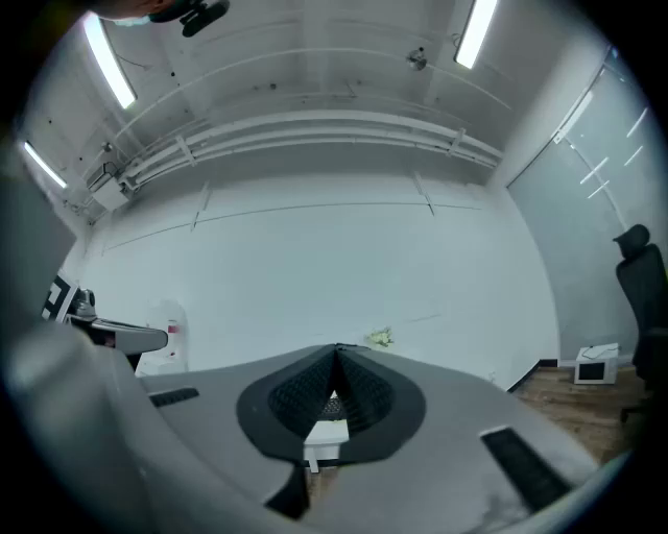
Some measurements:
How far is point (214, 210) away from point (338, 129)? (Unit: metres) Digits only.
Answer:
1.55
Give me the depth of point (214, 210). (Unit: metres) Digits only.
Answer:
1.43
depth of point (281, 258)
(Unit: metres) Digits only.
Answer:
1.25
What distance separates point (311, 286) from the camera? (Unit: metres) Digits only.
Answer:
1.17
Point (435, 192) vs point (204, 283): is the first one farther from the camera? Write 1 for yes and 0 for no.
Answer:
1
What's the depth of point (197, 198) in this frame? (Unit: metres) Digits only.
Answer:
1.49
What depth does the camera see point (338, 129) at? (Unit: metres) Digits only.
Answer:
1.28
